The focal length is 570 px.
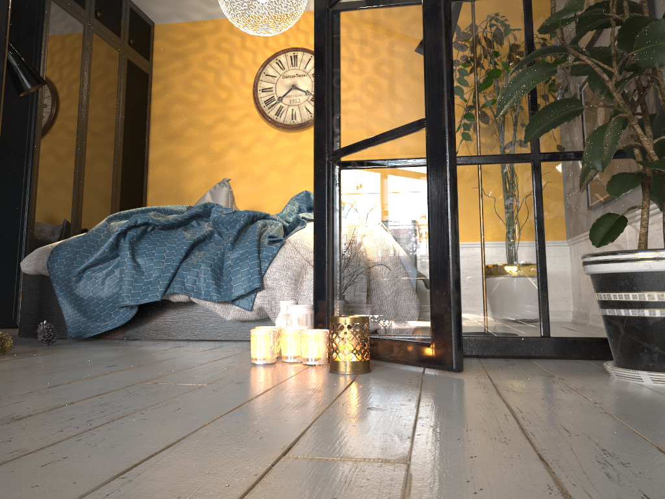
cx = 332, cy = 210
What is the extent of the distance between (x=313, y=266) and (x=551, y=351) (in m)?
0.80

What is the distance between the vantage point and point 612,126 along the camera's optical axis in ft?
4.21

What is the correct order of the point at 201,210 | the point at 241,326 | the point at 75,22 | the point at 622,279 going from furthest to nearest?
the point at 75,22
the point at 201,210
the point at 241,326
the point at 622,279

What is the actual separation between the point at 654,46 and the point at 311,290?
1.45m

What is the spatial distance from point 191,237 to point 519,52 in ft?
5.09

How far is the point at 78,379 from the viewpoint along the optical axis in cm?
136

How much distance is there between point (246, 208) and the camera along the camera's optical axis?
482 cm

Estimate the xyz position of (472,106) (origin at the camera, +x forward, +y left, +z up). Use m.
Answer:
(1.93, -0.47, 0.35)

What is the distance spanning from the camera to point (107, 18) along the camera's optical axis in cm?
444

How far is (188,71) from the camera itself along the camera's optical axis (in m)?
5.10

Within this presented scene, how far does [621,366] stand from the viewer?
135 cm

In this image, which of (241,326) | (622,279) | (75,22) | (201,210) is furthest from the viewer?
(75,22)

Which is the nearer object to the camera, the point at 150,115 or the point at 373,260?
the point at 373,260

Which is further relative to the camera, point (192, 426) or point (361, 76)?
point (361, 76)

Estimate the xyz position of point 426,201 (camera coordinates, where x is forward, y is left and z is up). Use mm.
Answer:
(1536, -251, 24)

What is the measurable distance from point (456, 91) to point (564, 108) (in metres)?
0.49

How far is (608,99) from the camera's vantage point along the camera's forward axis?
4.61ft

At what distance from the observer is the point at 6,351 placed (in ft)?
6.35

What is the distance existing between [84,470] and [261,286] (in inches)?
63.9

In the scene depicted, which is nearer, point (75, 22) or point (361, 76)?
point (361, 76)

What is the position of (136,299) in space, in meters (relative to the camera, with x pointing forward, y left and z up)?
(2.38, 0.81, -0.37)

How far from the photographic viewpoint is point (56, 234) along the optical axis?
3769mm

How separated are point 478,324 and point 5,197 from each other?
308 cm
